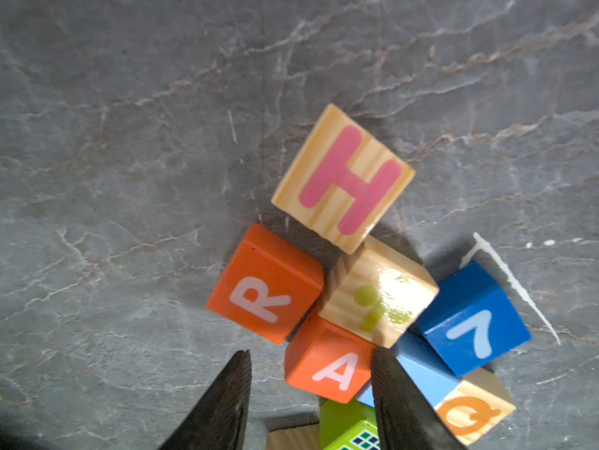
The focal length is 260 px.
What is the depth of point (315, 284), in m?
0.08
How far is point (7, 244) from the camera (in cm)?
9.6
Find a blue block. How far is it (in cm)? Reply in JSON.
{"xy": [472, 326], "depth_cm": 9.0}
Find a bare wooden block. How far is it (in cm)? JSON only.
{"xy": [379, 291], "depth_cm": 8.5}
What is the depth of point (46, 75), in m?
0.08
